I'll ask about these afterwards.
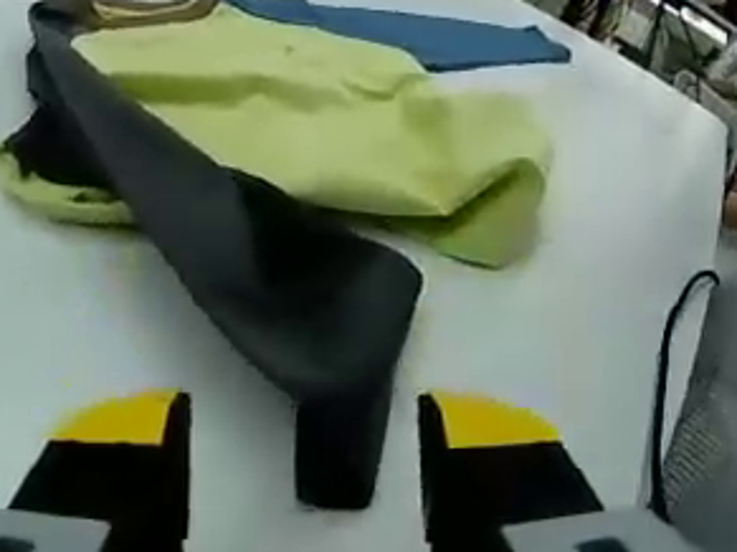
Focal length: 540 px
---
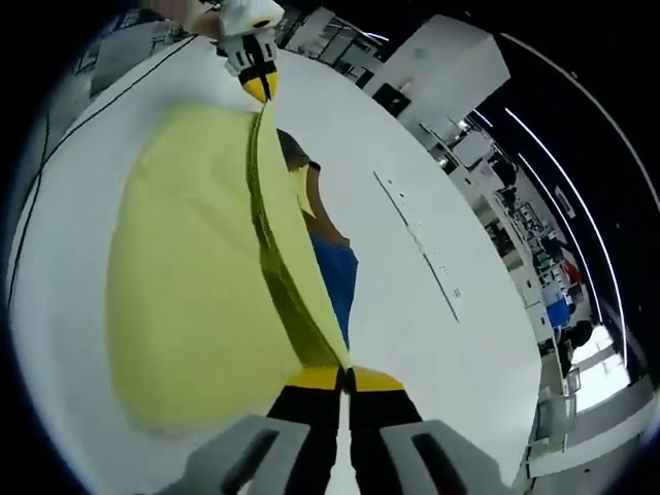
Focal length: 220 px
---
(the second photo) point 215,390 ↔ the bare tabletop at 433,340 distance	0.226 m
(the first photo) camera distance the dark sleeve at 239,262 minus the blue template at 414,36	-0.296 m
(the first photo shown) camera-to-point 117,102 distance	0.229 m
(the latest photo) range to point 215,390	0.095 m
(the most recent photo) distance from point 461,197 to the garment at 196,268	0.883 m
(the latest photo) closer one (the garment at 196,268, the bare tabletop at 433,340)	The garment
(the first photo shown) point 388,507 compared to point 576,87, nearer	Point 388,507
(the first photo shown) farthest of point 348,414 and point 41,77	Point 41,77
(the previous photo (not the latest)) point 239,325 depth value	0.179 m
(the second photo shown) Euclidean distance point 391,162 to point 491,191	2.027 m
